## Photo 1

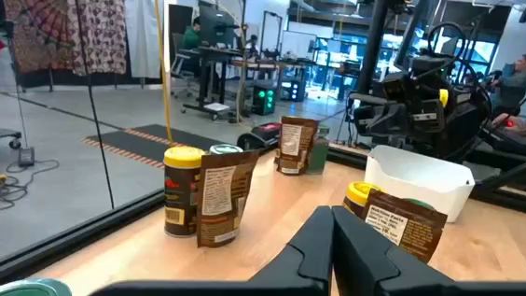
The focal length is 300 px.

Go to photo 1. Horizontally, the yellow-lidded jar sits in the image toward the left.
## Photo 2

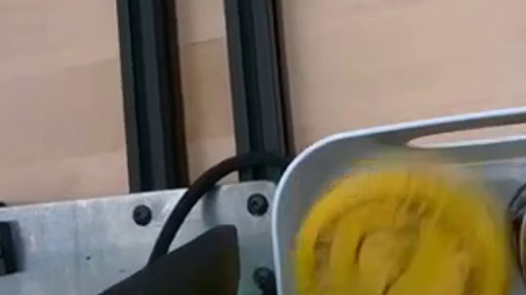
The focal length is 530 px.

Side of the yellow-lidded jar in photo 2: right.
